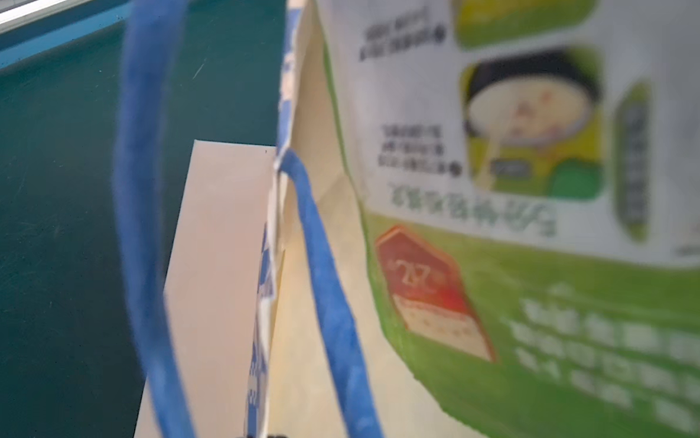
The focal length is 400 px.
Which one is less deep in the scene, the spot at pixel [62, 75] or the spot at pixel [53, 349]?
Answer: The spot at pixel [53, 349].
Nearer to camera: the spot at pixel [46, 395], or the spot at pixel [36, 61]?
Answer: The spot at pixel [46, 395].
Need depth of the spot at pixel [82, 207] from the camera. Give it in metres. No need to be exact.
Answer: 0.31 m.
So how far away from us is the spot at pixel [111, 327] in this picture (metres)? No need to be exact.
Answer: 0.27 m.
